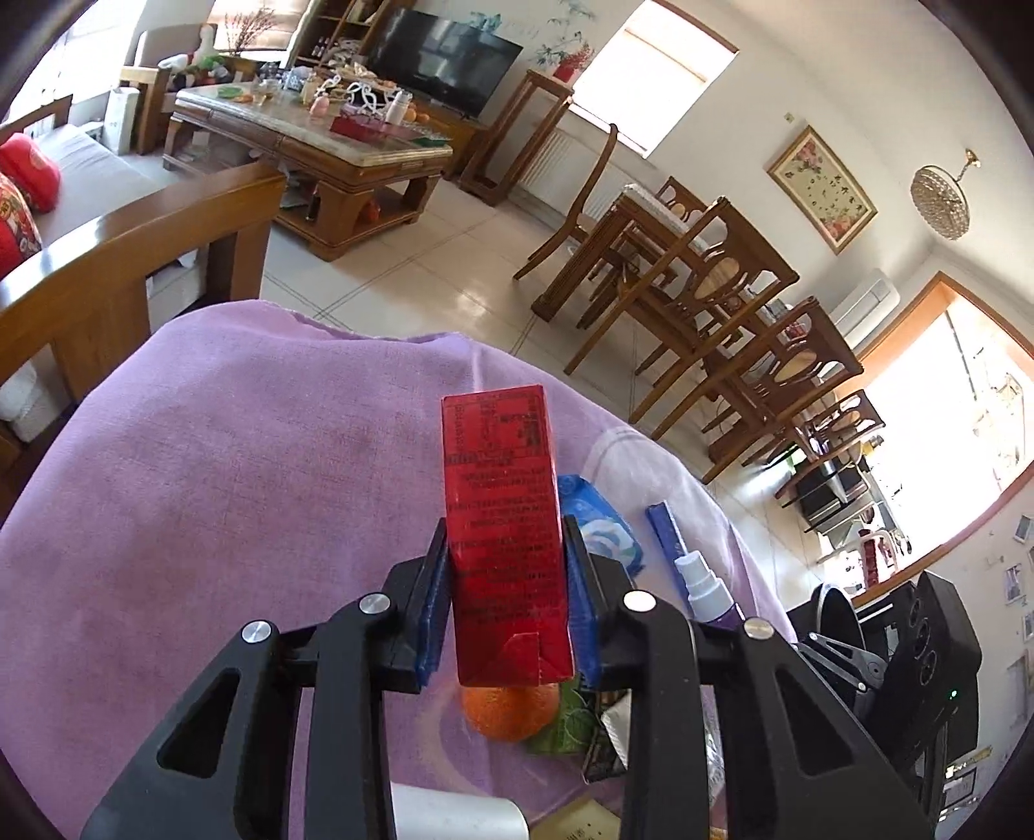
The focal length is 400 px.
Q: Which one is deeper in the image, the lilac cloth or the red carton? Reply in plain English.
A: As for the red carton and the lilac cloth, the farther away is the lilac cloth.
Q: How wide do my fingers need to spread to hold the red carton? Reply in plain English.
A: The width of the red carton is 2.9 cm.
Q: The red carton at (501, 477) is how far from the lilac cloth at (256, 468)? Reply in plain English.
A: A straight line from the lilac cloth at (256, 468) to the red carton at (501, 477) would be 10.3 cm long.
